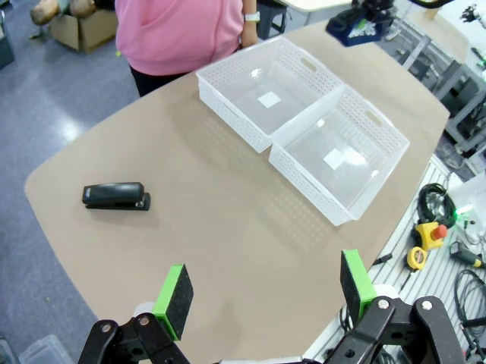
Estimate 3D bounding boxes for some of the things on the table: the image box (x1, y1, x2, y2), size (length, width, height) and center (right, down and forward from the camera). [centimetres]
1. black stapler: [82, 182, 150, 211]; [11.6, 3.3, 5.5]; [-21.7, 2.8, 43.5] cm
2. white plastic basket: [270, 86, 409, 226]; [35.7, 22.4, 7.2]; [23.8, -8.8, 57.9] cm

